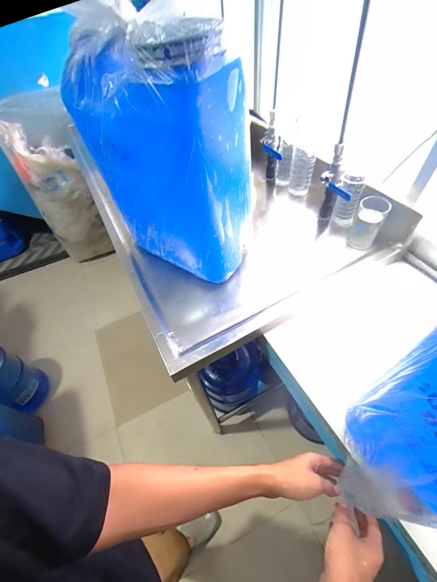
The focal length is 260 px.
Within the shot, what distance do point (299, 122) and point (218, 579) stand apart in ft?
4.845

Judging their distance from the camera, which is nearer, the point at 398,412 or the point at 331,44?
the point at 398,412

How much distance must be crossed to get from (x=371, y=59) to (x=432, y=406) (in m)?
0.544

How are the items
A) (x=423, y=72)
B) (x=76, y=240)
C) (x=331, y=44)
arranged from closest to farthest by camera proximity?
1. (x=423, y=72)
2. (x=331, y=44)
3. (x=76, y=240)

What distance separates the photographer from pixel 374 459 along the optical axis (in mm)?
356

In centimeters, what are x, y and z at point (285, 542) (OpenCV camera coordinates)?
(24.2, 90.5, 94.4)

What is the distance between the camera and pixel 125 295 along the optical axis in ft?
6.534

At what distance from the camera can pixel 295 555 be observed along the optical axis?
3.007ft

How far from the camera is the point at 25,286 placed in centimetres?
174.2

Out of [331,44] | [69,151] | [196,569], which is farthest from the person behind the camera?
[69,151]

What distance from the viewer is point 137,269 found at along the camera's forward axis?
660 mm

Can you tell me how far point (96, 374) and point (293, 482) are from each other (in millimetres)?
1962

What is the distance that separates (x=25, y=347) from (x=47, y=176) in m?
1.074

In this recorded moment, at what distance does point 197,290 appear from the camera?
61.2 cm

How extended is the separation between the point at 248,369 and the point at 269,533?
612mm

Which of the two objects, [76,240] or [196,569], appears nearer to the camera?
[196,569]

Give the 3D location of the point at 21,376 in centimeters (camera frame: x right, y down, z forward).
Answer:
(-89.0, 38.8, 118.5)

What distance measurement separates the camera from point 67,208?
147.8 cm

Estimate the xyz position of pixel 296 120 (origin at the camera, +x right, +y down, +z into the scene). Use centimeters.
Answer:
(20.6, -44.8, 69.0)

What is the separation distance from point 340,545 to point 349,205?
0.636 meters

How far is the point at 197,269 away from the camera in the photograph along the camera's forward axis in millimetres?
582

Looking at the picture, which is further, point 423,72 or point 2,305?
point 2,305

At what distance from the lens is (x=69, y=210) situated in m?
1.490
